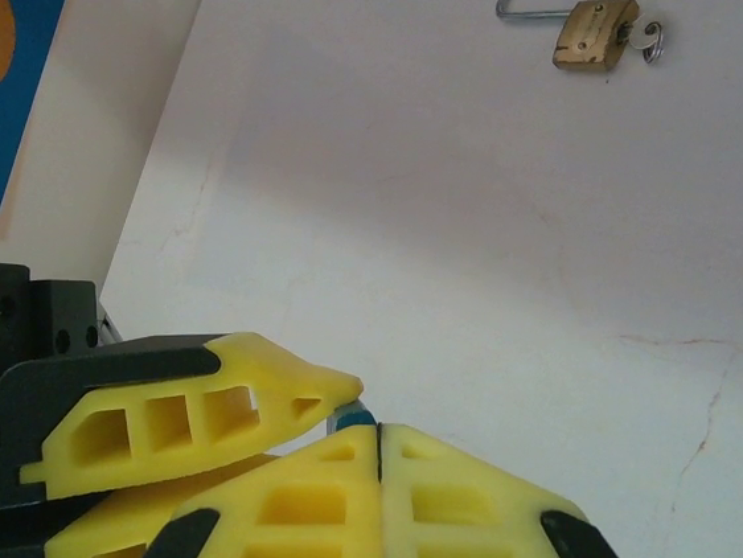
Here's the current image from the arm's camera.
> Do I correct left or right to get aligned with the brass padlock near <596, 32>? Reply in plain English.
The side of the gripper that the brass padlock near <596, 32> is on is the right.
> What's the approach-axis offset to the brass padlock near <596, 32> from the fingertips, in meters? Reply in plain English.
Depth-wise, along the approach, the brass padlock near <596, 32> lies in front of the fingers by 0.172 meters.
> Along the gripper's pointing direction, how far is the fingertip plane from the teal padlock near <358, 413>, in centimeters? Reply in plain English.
Moving straight along its axis, the tool tip reaches the level of the teal padlock near <358, 413> after 1.7 centimeters.
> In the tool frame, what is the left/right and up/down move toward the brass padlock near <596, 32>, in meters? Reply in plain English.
The alignment correction needed for the brass padlock near <596, 32> in the gripper's frame is 0.092 meters to the right and 0.063 meters up.
